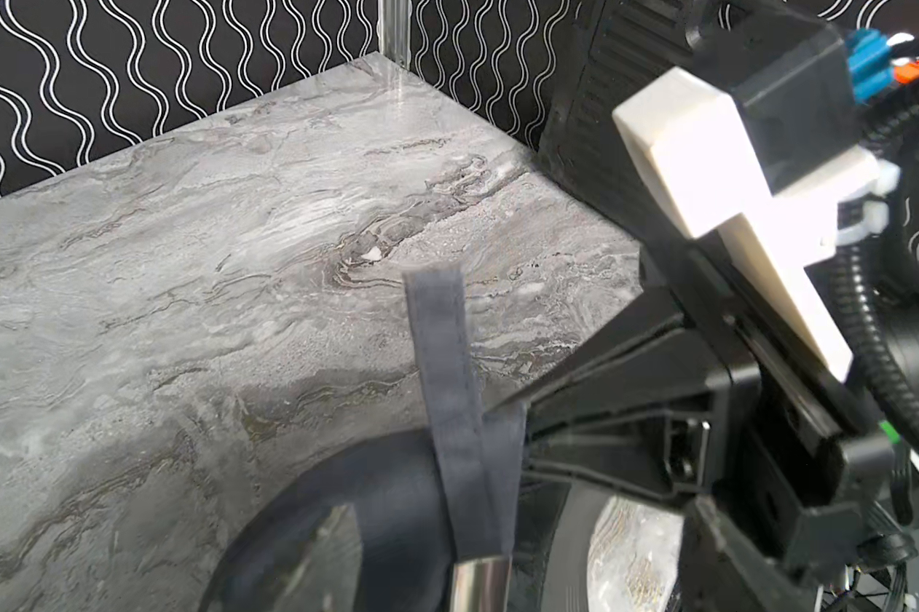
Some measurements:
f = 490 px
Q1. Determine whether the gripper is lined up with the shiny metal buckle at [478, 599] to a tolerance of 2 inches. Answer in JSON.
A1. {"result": false}

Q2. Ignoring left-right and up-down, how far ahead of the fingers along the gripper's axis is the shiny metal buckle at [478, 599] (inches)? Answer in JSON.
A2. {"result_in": 1.0}

